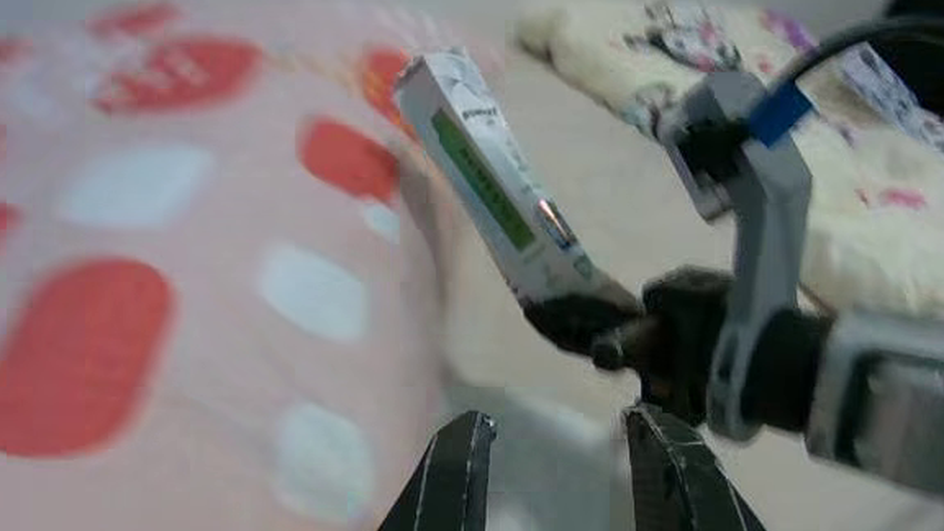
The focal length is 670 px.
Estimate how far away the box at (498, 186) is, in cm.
30.8
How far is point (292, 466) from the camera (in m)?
0.207
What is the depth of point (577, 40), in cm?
93.5
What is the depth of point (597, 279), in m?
0.307
